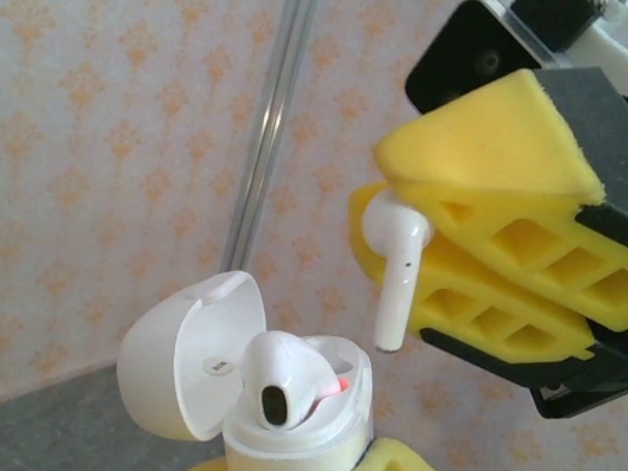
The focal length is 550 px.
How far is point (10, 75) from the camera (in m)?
0.564
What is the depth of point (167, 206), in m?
0.828
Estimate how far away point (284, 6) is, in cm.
84.6
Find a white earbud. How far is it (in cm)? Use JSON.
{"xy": [286, 375], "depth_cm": 7.4}
